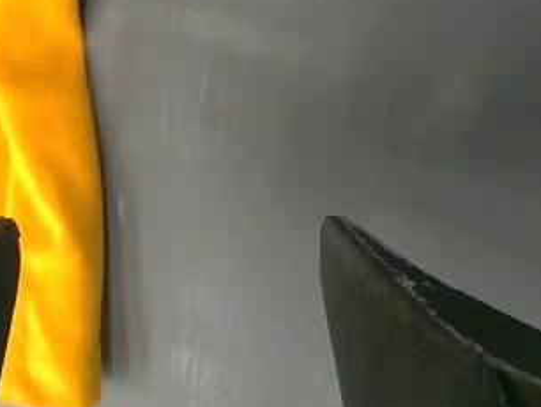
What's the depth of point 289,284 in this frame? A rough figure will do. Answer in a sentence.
Relative to the camera, point 289,284 sits at a depth of 187 millimetres.
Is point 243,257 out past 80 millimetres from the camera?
yes
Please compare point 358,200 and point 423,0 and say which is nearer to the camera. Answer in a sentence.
Out of point 358,200 and point 423,0, closest to the camera is point 423,0.
